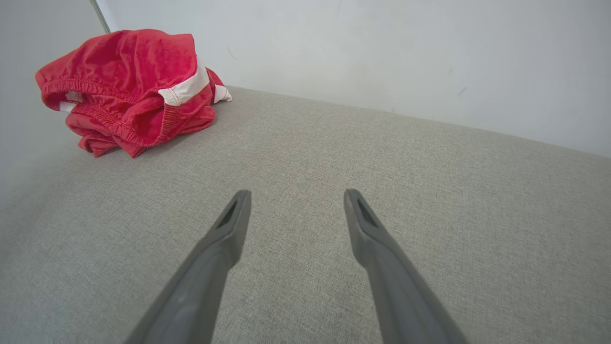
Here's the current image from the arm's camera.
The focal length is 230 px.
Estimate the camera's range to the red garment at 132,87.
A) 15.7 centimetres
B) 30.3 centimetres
B

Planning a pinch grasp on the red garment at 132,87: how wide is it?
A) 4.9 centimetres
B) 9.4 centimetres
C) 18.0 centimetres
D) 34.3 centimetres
C

